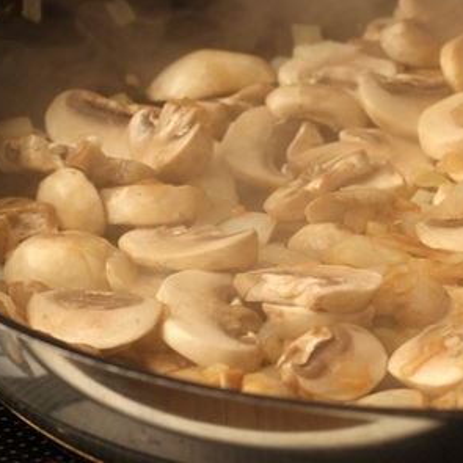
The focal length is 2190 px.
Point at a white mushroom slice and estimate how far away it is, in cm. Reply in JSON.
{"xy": [311, 288], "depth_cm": 59.1}
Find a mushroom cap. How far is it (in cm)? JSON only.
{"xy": [190, 248], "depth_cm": 62.7}
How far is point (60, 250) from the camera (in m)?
0.63
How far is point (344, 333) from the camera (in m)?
0.58
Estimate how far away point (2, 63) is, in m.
0.73
